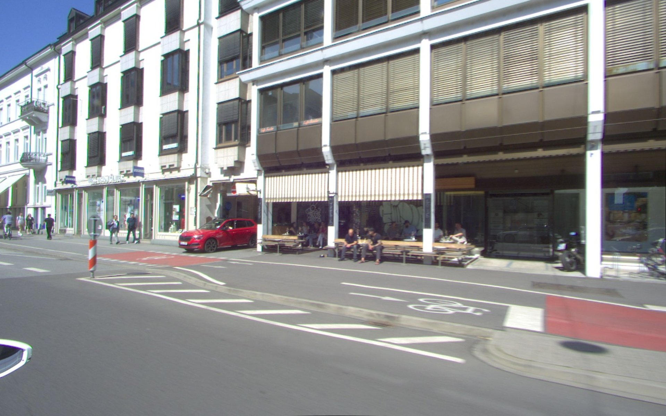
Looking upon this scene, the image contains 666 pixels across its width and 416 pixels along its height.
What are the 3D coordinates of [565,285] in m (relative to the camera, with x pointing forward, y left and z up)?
(8.42, -5.75, -1.70)

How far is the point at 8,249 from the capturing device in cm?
1619

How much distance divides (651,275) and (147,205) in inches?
926

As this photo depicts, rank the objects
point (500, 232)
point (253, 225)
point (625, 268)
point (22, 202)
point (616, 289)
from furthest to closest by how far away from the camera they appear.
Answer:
point (22, 202)
point (253, 225)
point (500, 232)
point (625, 268)
point (616, 289)

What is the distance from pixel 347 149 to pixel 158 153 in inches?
512

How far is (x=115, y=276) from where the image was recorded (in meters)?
8.90

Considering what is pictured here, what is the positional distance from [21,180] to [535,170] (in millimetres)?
41638

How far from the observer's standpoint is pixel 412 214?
14989 millimetres

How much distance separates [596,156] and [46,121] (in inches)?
1489

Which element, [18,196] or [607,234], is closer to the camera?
[607,234]

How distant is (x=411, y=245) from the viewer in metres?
13.2

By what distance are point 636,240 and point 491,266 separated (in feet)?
17.0

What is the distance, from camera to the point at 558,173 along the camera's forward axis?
1227 centimetres

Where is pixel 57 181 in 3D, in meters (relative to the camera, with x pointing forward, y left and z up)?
(27.81, 22.56, 2.58)

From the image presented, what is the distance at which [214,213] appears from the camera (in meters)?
18.7

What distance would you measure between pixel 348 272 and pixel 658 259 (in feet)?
27.4

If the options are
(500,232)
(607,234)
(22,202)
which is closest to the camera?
(607,234)

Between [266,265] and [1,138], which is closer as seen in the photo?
[266,265]

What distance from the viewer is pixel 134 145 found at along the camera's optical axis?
966 inches

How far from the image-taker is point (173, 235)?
62.6ft

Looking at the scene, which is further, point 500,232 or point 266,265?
point 500,232

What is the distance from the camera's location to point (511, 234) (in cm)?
1788

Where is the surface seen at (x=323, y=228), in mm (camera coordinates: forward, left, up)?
(17148, 498, -701)
